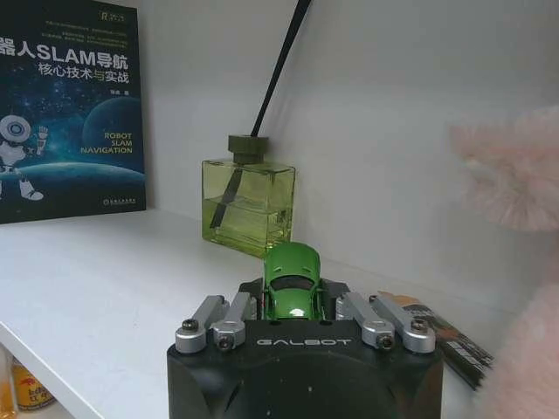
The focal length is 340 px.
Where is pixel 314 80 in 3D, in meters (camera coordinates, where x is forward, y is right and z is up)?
(0.322, 0.037, 0.125)

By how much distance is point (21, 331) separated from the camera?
21.0cm

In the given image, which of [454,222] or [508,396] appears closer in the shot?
[508,396]

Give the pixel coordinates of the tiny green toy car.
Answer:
[293, 281]

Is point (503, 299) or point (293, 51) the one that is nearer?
point (503, 299)

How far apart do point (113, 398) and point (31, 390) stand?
1.709 ft

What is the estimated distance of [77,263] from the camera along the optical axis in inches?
12.00

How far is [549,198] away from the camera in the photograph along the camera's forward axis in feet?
0.491

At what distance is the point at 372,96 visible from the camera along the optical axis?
0.294 m

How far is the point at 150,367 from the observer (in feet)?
0.612

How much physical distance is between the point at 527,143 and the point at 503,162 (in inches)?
0.49

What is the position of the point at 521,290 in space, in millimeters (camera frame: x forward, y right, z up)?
(257, 187, -59)

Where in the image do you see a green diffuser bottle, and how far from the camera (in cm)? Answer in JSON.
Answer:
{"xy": [246, 207], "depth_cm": 34.3}

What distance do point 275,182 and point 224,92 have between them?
0.443 ft

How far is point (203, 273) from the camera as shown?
299mm

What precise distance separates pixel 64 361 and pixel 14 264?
0.526 feet

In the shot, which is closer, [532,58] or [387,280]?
[532,58]

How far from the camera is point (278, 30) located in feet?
1.087

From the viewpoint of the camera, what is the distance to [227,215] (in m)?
0.365
